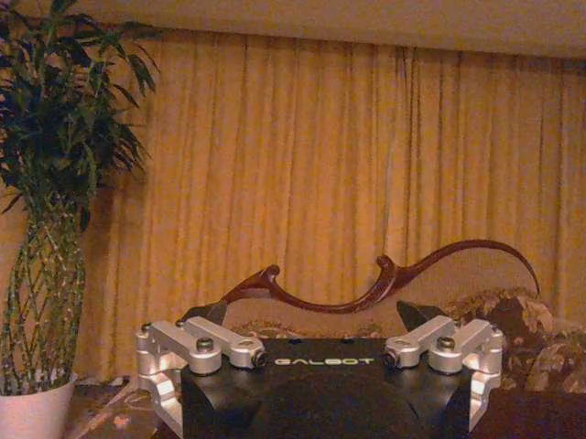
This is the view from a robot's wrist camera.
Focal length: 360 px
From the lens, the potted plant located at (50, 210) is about 1.59 meters away.
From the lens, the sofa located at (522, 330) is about 1.50 meters away.
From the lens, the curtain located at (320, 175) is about 2.34 meters away.
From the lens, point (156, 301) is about 2.28 meters away.
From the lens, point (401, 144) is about 2.36 meters away.
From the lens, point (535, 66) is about 2.44 meters away.
